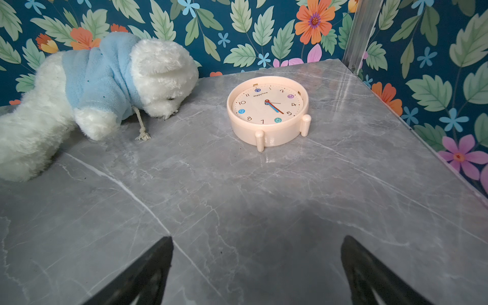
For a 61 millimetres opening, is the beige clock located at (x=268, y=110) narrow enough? No
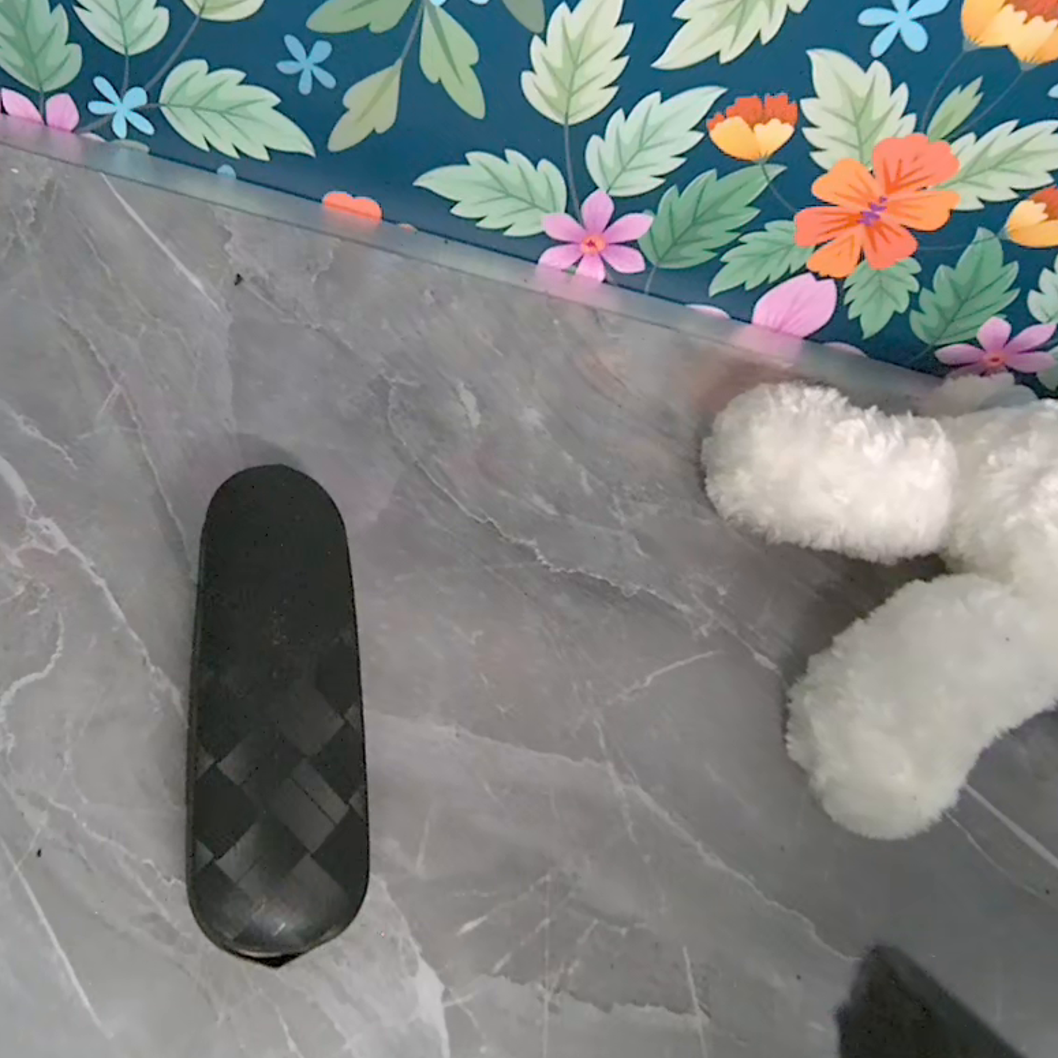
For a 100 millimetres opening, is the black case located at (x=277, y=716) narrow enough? Yes
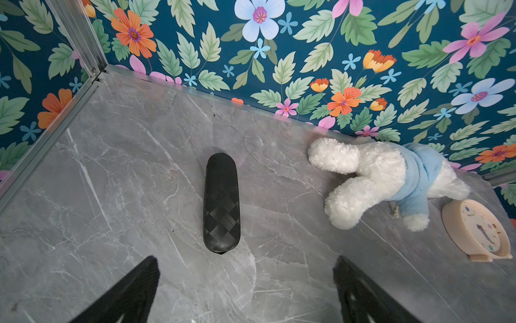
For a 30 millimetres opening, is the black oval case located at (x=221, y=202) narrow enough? No
